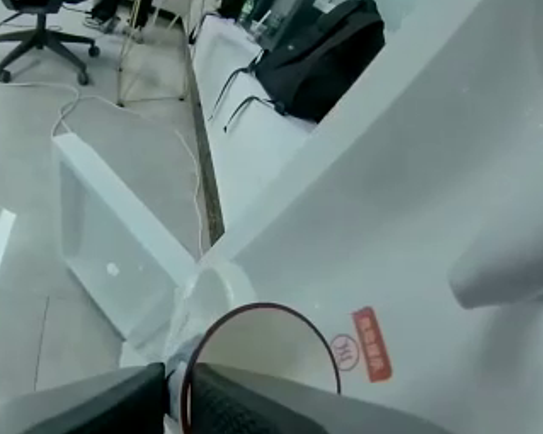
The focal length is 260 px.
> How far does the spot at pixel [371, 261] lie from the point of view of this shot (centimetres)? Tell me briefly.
I'd say 15.1cm.
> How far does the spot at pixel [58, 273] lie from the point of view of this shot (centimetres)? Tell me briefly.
I'd say 51.1cm.
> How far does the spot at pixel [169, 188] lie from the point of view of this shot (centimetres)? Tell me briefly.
I'd say 95.4cm.
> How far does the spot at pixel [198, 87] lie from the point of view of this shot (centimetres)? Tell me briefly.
I'd say 141.8cm.
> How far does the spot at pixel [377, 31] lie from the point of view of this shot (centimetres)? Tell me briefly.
I'd say 81.7cm.
